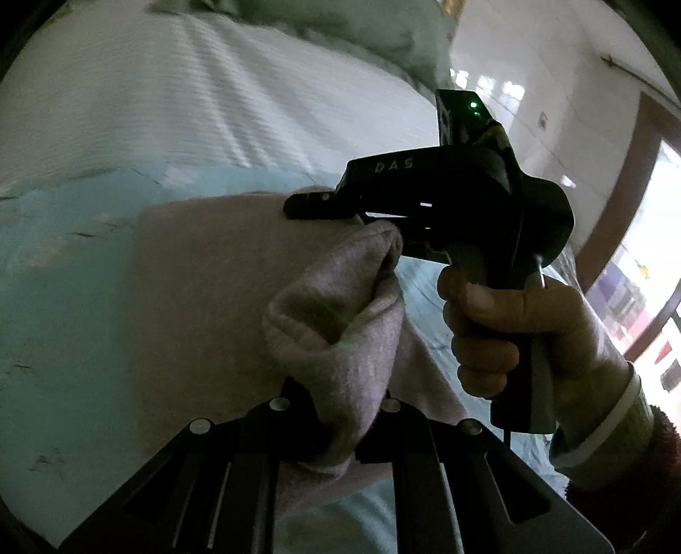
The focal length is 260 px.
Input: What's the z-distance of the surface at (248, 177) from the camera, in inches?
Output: Looks like 15.3 in.
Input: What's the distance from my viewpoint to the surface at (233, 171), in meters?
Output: Roughly 0.387 m from the viewpoint.
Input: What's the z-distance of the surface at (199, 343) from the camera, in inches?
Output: Roughly 5.1 in from the viewpoint.
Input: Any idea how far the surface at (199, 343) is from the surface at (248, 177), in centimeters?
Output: Close to 34.1 cm.
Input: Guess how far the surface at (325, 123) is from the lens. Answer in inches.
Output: Approximately 16.4 in.
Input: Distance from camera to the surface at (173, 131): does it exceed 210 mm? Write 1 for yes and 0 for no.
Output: 1
